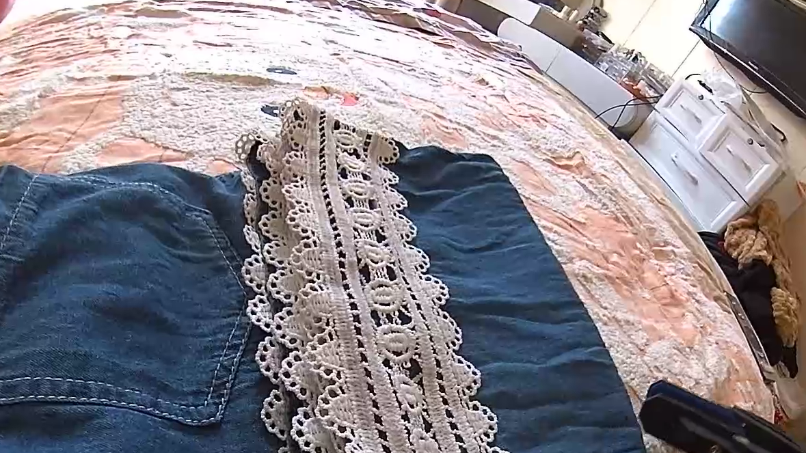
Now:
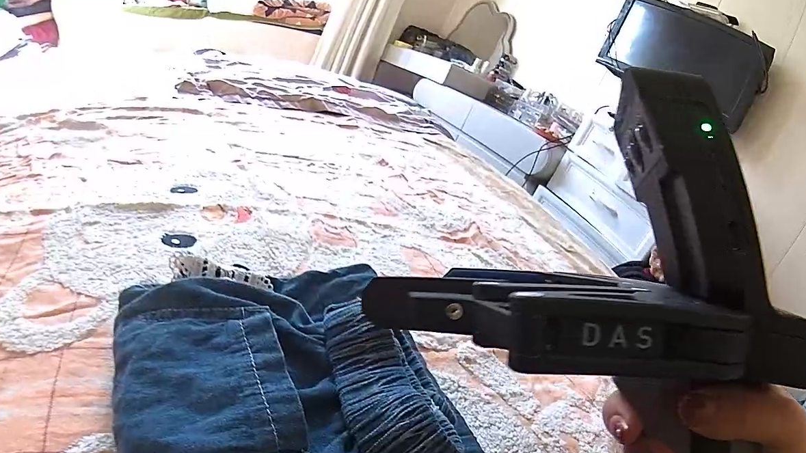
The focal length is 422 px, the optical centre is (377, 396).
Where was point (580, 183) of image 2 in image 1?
[664, 144]
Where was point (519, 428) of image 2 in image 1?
[634, 355]
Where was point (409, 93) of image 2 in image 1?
[494, 30]
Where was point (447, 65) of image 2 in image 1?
[535, 8]
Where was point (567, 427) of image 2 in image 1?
[673, 367]
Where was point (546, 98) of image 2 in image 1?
[635, 56]
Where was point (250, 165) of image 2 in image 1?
[350, 59]
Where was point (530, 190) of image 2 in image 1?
[618, 140]
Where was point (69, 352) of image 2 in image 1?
hidden
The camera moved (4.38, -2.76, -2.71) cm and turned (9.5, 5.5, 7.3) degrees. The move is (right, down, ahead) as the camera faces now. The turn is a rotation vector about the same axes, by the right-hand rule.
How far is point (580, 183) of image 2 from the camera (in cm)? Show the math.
Same point in image 1: (664, 144)
Lens distortion: too large to triangulate
Depth by eye ≈ 133.5 cm
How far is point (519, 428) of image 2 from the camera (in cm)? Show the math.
Same point in image 1: (634, 355)
Lens distortion: too large to triangulate
Depth by eye ≈ 28.8 cm
